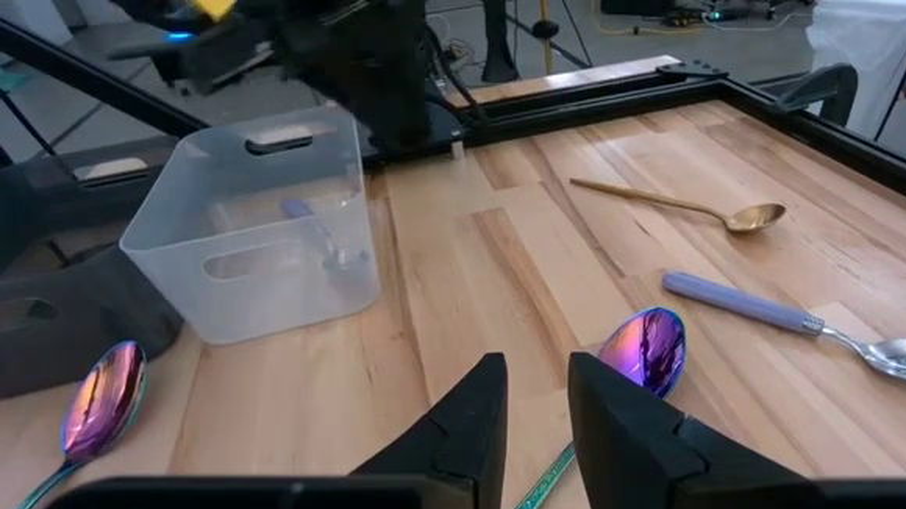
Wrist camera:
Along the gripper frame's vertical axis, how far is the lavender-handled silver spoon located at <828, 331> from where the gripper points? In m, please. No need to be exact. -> 0.07 m down
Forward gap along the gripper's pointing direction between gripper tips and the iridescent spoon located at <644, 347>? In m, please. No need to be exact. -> 0.14 m
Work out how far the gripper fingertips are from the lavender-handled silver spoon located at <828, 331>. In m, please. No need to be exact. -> 0.26 m
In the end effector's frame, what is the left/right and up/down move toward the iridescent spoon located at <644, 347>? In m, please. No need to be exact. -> 0.06 m to the right, then 0.07 m down
